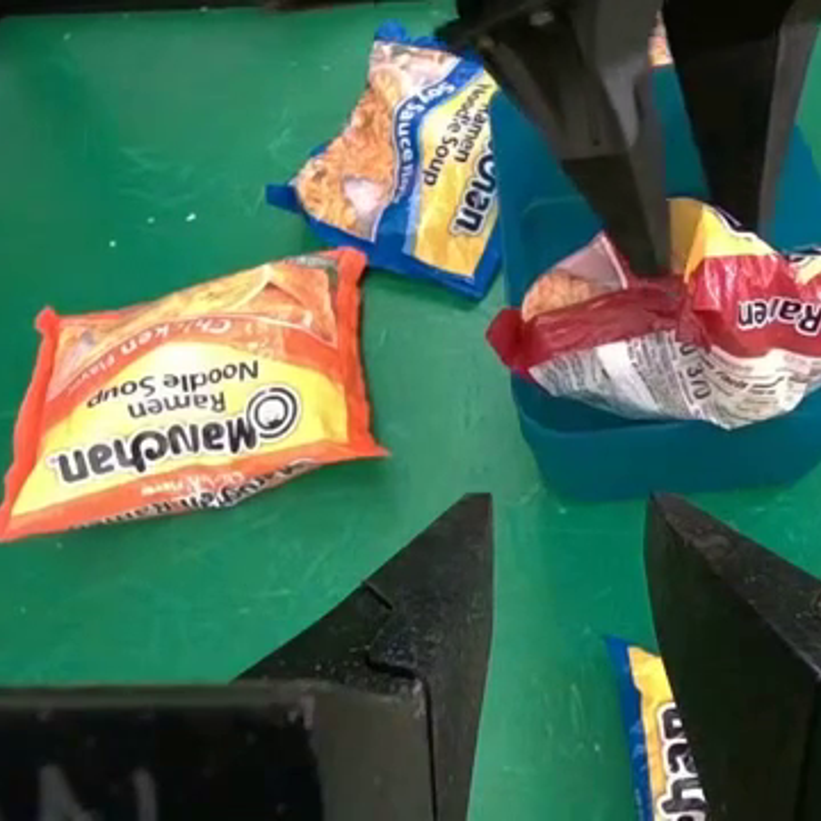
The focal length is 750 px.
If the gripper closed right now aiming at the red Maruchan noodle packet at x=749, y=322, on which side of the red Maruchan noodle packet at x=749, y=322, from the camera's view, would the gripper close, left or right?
left
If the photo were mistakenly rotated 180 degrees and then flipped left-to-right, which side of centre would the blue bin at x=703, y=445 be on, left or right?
right
